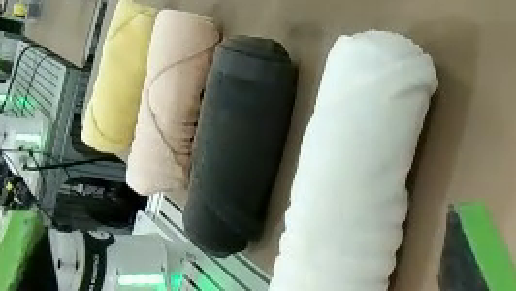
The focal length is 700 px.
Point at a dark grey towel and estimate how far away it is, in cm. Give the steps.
Pixel: (249, 94)
Endpoints: (216, 255), (261, 39)
Span in pixels = sqrt((261 - 216)^2 + (255 - 39)^2) = 221 px
Actual span ≈ 20.9 cm
Depth = focal length * actual span / span in pixels = 700 * 20.9 / 221 = 66.2 cm
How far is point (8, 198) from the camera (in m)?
2.281
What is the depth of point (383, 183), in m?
0.472
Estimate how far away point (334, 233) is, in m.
0.470
